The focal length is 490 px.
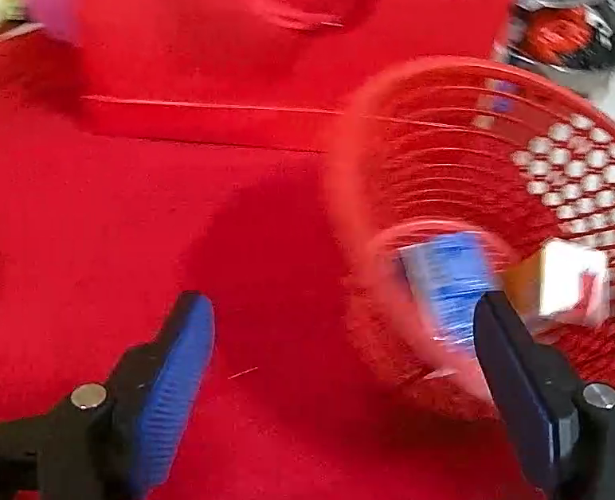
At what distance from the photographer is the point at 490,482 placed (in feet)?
0.86

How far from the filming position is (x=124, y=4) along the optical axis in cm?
31.5

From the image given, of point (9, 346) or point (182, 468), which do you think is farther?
point (9, 346)

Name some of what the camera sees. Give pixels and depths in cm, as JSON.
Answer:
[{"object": "blue packet", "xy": [449, 277], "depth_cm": 28.4}, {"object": "red cloth", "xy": [150, 233], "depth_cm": 36.0}]

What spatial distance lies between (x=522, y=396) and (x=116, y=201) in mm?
358

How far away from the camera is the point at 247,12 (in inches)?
12.56

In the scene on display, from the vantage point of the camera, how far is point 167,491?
0.24 m

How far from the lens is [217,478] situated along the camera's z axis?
254 mm

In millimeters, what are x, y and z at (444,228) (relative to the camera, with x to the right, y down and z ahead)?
(105, -15, 364)

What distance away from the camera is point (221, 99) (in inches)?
14.75

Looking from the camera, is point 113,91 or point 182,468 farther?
point 113,91

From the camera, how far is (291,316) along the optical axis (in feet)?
1.07

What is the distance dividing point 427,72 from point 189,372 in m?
0.24

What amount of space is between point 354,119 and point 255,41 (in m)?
0.15

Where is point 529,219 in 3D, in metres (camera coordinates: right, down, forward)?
(0.166, -0.019, 0.342)

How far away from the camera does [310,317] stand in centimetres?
32.6

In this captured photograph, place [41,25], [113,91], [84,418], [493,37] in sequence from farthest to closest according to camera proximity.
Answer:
[41,25]
[113,91]
[493,37]
[84,418]

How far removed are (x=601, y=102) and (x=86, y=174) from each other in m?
1.47
